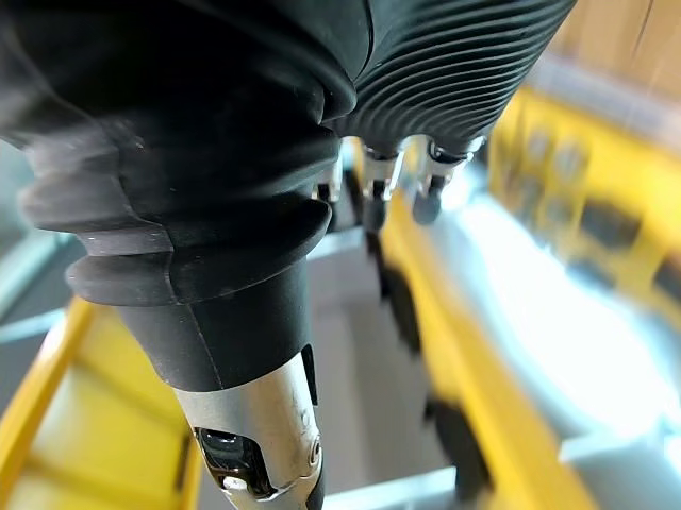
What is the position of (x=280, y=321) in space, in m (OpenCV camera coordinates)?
(-0.013, 0.013, 0.077)

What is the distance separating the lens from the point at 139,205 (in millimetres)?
51

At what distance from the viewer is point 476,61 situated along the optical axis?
3.35 inches

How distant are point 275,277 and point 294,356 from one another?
0.088 feet

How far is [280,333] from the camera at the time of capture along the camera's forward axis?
79 mm

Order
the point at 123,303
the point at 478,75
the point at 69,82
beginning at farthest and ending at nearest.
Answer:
the point at 478,75 > the point at 123,303 > the point at 69,82

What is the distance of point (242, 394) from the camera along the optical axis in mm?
80

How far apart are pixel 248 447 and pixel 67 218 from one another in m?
0.07

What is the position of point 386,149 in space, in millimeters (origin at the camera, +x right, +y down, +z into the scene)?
(22, -47, 128)

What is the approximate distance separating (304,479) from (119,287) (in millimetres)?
83

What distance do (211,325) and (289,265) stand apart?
0.02 meters

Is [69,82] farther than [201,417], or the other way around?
[201,417]

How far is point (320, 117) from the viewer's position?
0.224 feet

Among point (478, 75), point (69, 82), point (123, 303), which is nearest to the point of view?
point (69, 82)

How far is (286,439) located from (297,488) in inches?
0.85

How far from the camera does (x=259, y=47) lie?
0.157ft

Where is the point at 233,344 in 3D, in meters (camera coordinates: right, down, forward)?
(-0.023, 0.018, 0.073)

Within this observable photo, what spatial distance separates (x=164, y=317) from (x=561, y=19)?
0.12 meters

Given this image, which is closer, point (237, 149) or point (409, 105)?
point (237, 149)

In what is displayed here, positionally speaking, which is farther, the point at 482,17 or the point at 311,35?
the point at 482,17

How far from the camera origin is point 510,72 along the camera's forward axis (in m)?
0.09

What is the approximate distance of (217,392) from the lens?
0.08 m

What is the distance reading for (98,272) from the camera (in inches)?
2.37
